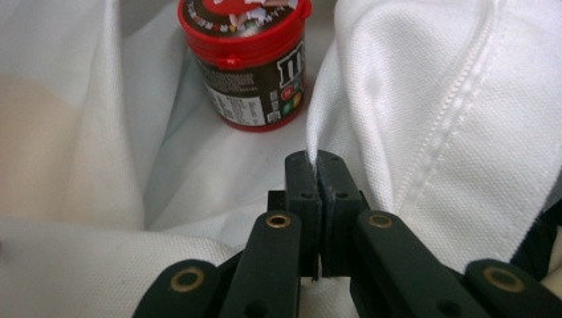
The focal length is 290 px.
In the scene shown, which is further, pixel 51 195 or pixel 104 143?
pixel 51 195

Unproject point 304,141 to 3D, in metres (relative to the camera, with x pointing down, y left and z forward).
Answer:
(-0.012, -0.015, 0.184)

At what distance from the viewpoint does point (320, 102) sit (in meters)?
0.095

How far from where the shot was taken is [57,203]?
0.550ft

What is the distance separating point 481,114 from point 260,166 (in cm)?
12.2

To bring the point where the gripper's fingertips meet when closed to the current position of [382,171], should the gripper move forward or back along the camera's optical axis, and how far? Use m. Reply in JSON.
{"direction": "back", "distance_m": 0.024}

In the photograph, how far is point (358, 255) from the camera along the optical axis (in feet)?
0.238

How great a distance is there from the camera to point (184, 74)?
201 mm

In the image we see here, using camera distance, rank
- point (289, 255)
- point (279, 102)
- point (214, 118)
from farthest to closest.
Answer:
1. point (214, 118)
2. point (279, 102)
3. point (289, 255)

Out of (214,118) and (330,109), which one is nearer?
(330,109)

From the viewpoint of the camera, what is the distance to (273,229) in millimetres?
68

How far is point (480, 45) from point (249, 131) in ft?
0.444

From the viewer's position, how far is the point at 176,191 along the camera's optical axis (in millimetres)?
172

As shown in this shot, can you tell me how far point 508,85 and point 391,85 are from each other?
0.030 meters

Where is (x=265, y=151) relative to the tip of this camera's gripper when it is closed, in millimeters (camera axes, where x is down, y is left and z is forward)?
(-12, 19, 69)

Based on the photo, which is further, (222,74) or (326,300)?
(222,74)

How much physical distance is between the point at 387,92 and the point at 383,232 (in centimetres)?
4.7

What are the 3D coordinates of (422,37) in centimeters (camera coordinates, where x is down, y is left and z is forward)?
(-3.6, -4.1, 8.4)

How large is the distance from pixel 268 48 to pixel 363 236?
0.101 m

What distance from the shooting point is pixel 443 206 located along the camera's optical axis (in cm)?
8.4

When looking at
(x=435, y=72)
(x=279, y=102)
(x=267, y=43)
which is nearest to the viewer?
(x=435, y=72)

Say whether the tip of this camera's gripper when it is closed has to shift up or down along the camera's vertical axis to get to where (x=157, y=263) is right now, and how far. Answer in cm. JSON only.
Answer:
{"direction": "down", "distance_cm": 2.3}

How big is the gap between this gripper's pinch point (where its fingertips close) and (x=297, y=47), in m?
0.074

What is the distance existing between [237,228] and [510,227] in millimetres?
112

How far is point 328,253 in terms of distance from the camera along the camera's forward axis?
80 millimetres

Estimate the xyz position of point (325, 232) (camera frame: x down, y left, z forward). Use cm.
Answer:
(2.0, -1.2, 8.0)

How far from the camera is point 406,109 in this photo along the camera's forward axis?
88 mm
